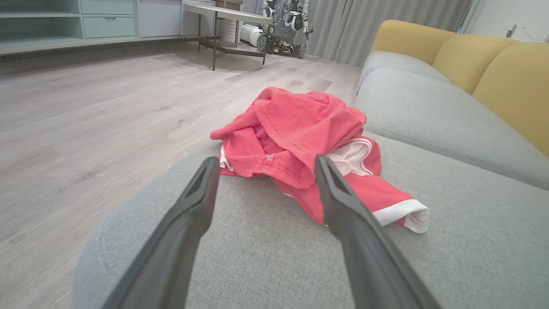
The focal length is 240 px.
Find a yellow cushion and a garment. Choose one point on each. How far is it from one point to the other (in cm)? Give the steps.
Yellow cushion: pixel (469, 51), depth ≈ 158.2 cm
Garment: pixel (292, 127), depth ≈ 30.3 cm
Gap across the image ≈ 148.5 cm
Depth gap = 158.2 - 30.3 = 127.9 cm
Straight-line distance = sqrt(gap across the image^2 + depth gap^2) = sqrt(148.5^2 + 127.9^2) = 196.0 cm
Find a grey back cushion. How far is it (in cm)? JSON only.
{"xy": [423, 112], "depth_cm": 72.6}
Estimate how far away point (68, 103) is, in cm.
118.0
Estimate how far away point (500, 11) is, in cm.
199.2
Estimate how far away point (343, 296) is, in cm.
20.4
